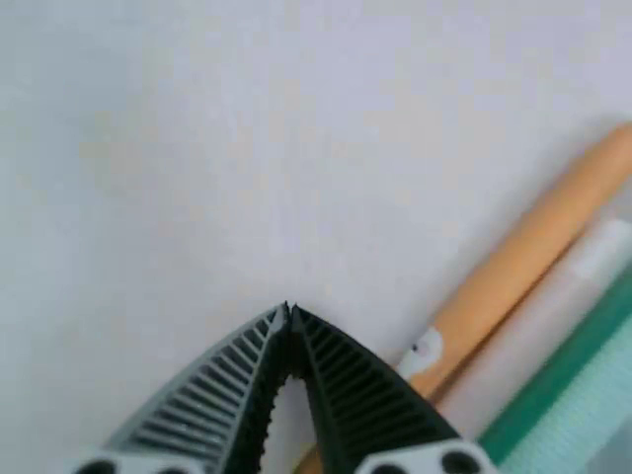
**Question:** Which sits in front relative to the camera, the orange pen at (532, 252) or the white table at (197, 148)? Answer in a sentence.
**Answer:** The orange pen is nearer the lens.

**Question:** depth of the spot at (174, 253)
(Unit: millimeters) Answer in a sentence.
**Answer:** It's 148 mm away.

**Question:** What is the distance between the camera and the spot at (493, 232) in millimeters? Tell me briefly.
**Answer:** Close to 129 mm.

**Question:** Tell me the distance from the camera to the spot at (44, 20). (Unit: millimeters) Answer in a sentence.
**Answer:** It's about 168 mm away.

